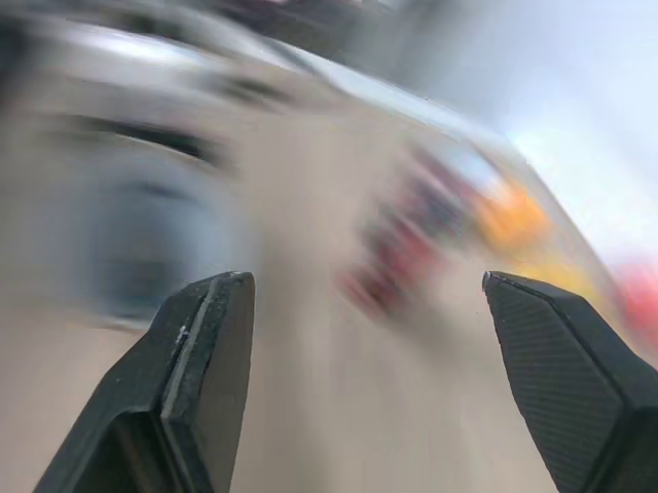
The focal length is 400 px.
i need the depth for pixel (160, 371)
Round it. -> 6cm
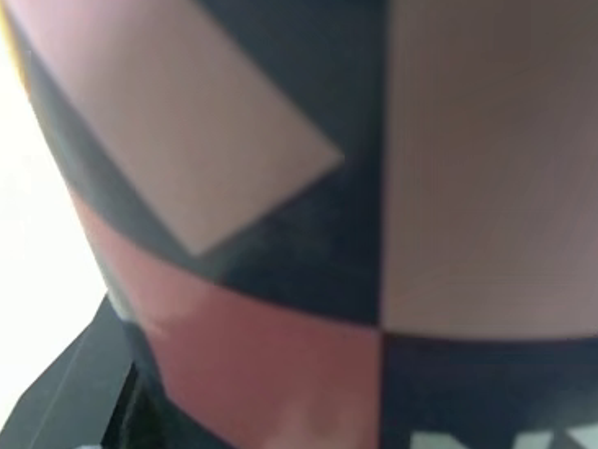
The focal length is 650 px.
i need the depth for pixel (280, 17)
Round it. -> 3cm
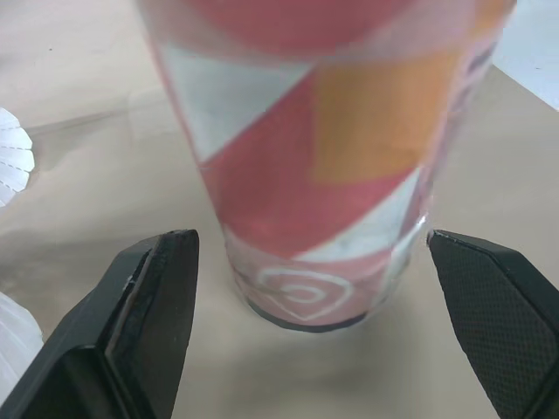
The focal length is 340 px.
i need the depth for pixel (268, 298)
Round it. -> 10cm
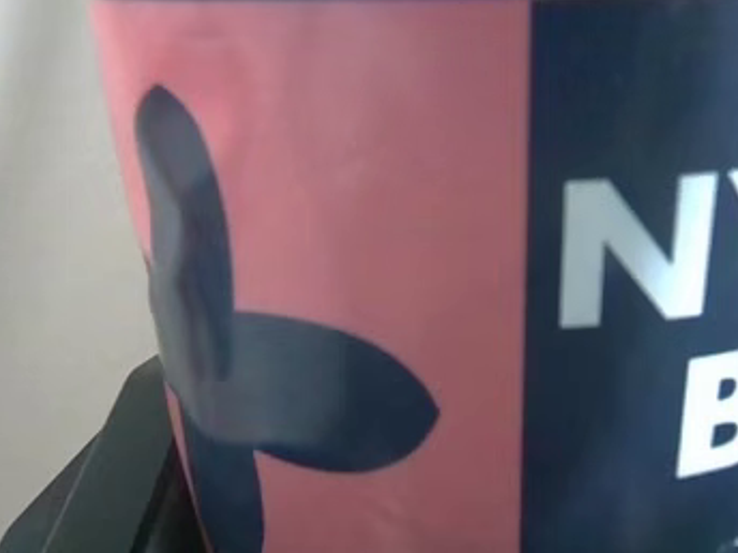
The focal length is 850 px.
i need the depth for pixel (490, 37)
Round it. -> 4cm
